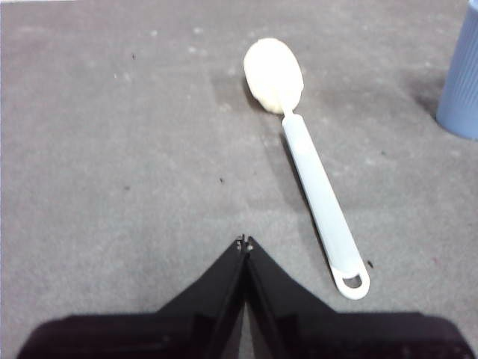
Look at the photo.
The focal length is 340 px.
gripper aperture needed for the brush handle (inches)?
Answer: I'd say 0.7 inches.
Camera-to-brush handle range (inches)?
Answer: About 8.1 inches from the camera.
